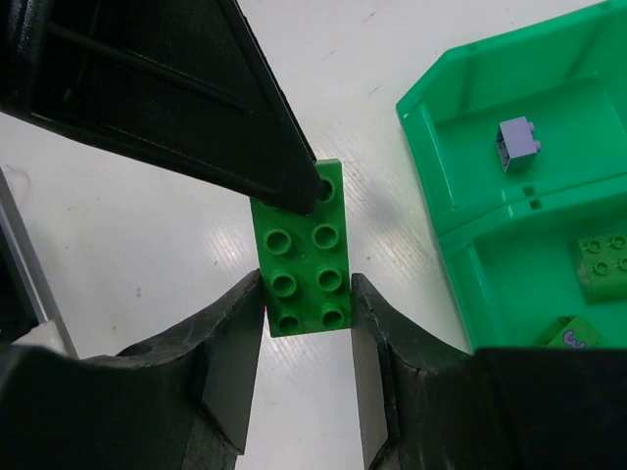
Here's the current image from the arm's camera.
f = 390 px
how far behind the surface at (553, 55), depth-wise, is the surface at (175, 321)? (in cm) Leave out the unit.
7.2

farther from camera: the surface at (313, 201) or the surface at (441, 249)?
surface at (441, 249)

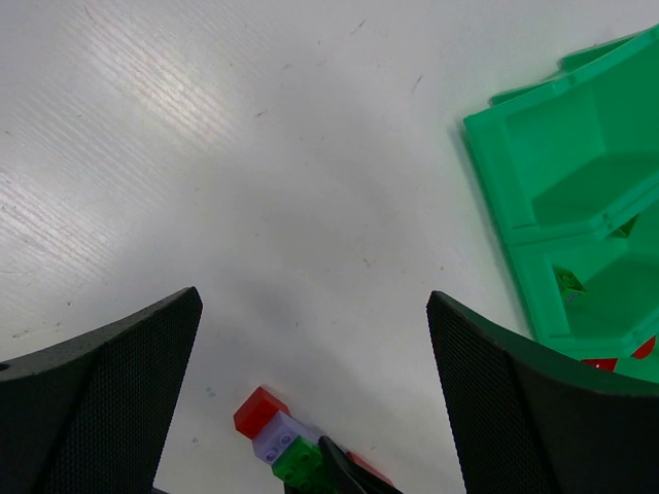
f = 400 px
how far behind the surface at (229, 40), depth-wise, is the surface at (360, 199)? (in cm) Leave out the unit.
5.3

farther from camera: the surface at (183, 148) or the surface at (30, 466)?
surface at (183, 148)

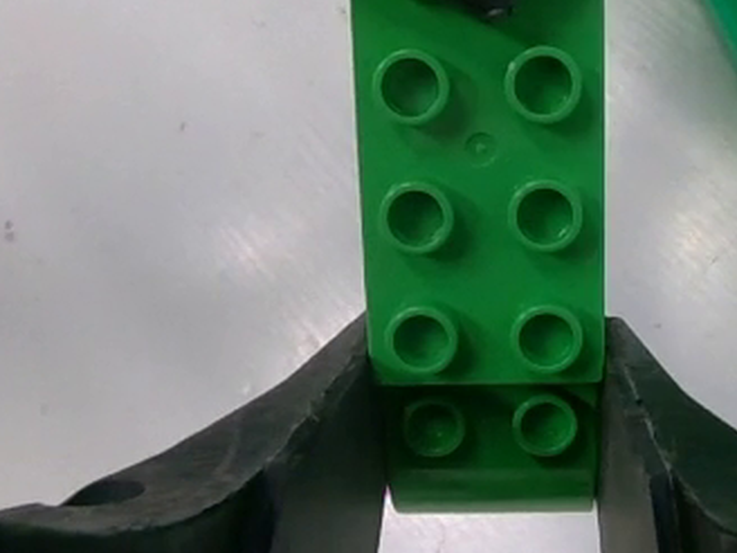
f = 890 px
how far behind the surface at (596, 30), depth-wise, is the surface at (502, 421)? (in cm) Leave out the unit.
2.0

